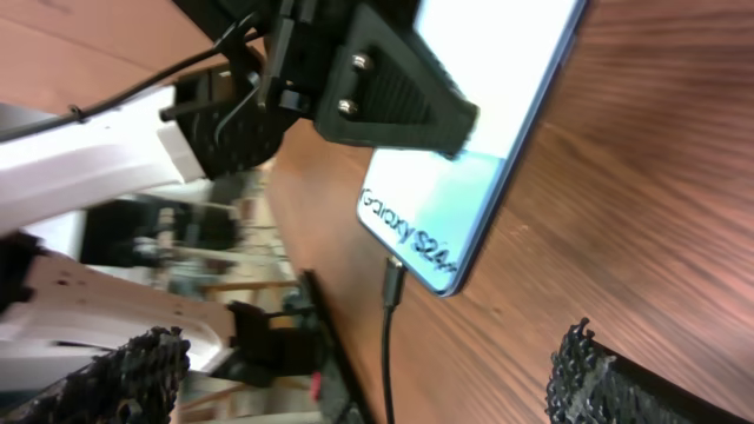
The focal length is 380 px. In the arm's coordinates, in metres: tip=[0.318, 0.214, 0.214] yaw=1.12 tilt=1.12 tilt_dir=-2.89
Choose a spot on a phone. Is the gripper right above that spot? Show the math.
Phone: pixel (498, 41)
Spot straight below the gripper: (683, 347)
Error right in the picture ≈ 0.024 m (measured parallel to the ground, though from here the point appears left of the landing spot)
Error up in the picture ≈ 0.097 m
Picture right, in the arm's axes = (cos(yaw), sin(yaw)) = (cos(1.12), sin(1.12)) = (0.436, 0.900)
Picture up, in the arm's axes = (-sin(yaw), cos(yaw)) = (-0.900, 0.436)
Move = error right * picture right + error up * picture up = 0.024 * (0.436, 0.900) + 0.097 * (-0.900, 0.436) = (-0.077, 0.064) m
Target = tip + move = (0.318, 0.214) + (-0.077, 0.064) = (0.241, 0.278) m
Distance to move = sqrt((-0.077)^2 + 0.064^2) = 0.100 m
Lined up (within 0.02 m)? 0.100 >= 0.02, so no
